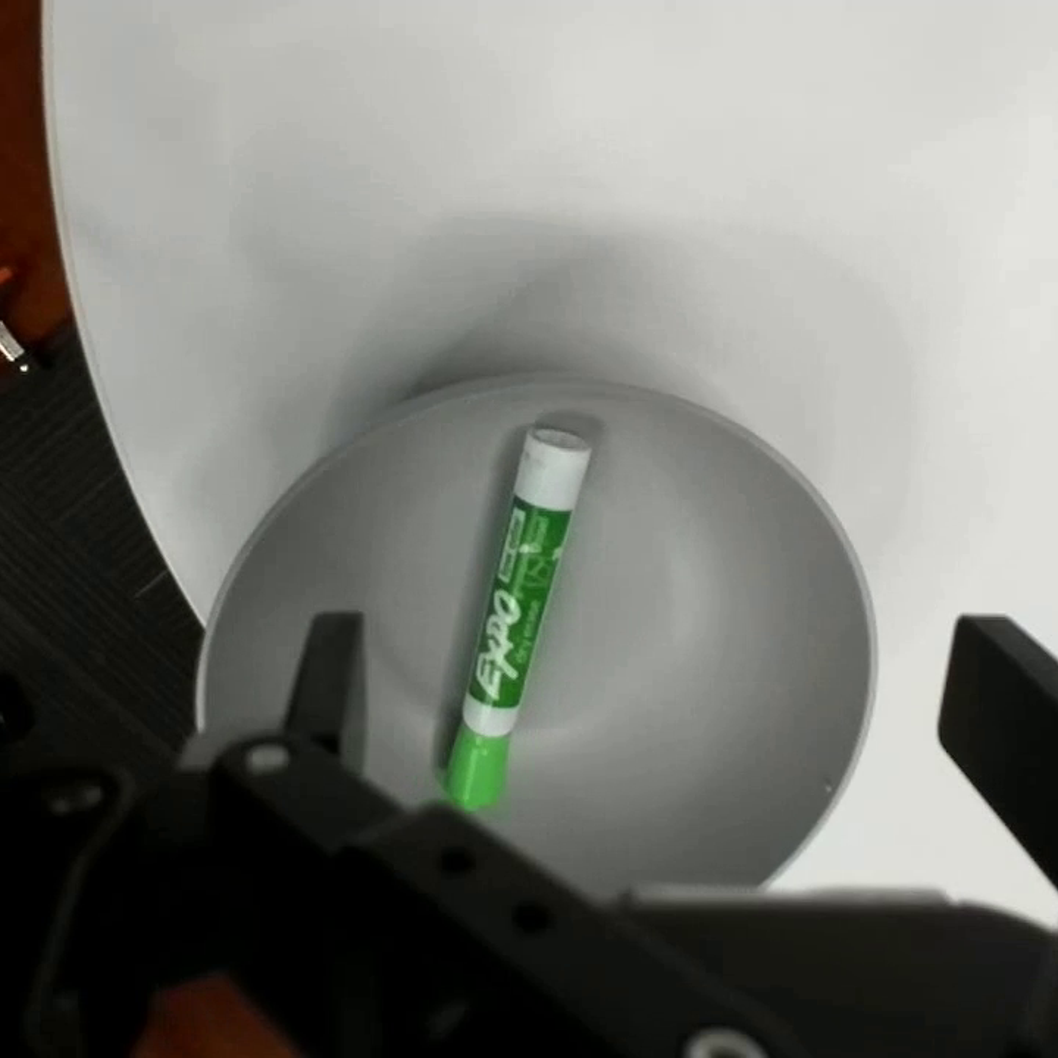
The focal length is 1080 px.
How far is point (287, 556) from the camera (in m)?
0.268
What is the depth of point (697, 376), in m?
0.310
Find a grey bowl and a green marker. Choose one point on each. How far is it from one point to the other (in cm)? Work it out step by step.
Grey bowl: at (698, 692), depth ≈ 32.4 cm
Green marker: at (554, 457), depth ≈ 28.4 cm
Offset across the image ≈ 8.3 cm
Depth offset = 32.4 − 28.4 = 4.0 cm
Total distance = √(offset across the image² + depth offset²) = √(8.3² + 4.0²) = 9.2 cm
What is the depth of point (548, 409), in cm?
29.3
